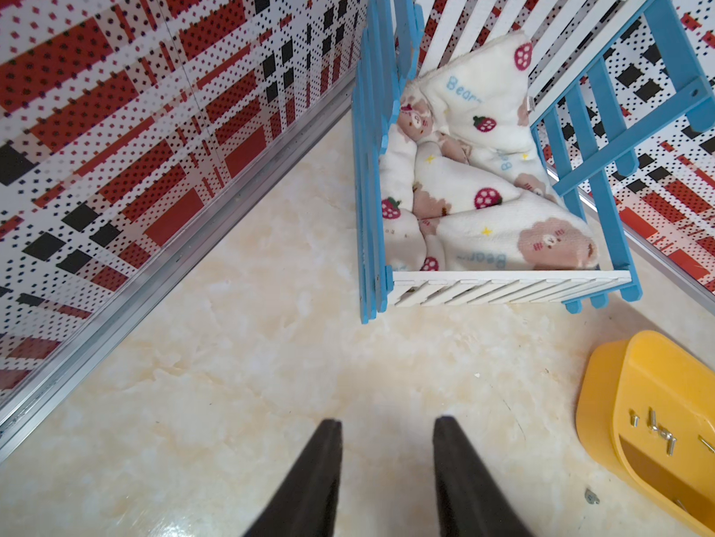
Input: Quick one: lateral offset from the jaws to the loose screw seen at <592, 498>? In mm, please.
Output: 243 right
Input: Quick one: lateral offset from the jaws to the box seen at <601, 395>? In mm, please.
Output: 247 right
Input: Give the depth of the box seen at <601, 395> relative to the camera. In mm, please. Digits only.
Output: 343
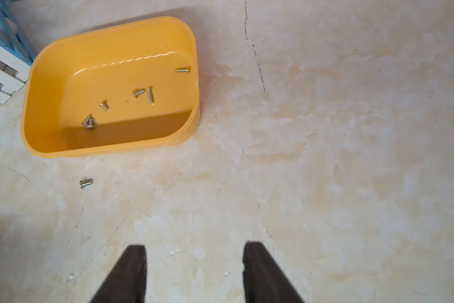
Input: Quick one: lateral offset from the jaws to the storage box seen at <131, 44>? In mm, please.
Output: 91 left
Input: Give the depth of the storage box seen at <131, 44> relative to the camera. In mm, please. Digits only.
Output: 393
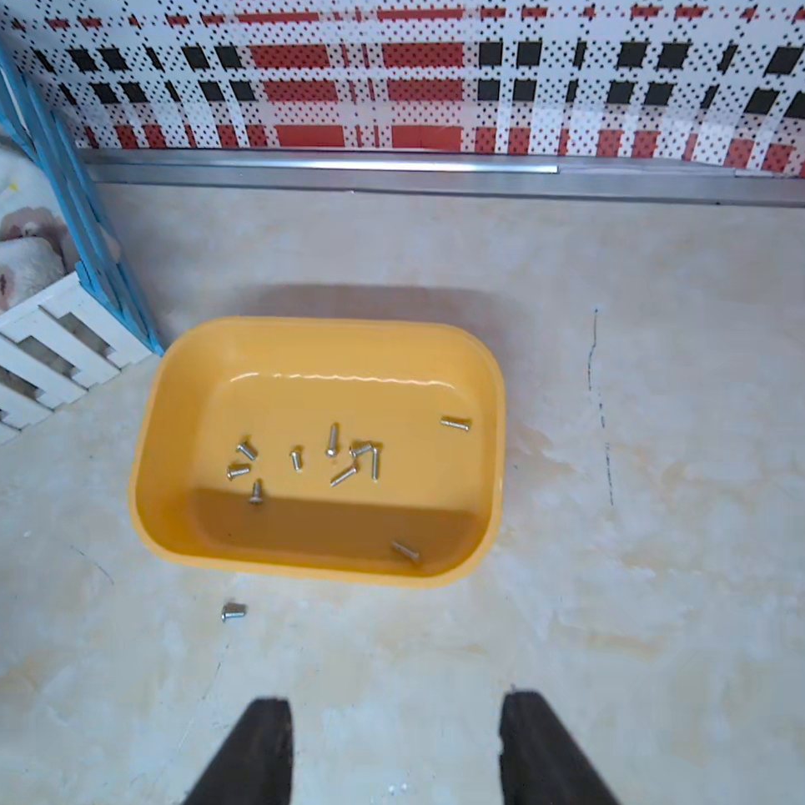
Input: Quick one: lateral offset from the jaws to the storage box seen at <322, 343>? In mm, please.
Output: 50 left
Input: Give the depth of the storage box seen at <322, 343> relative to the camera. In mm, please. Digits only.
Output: 414
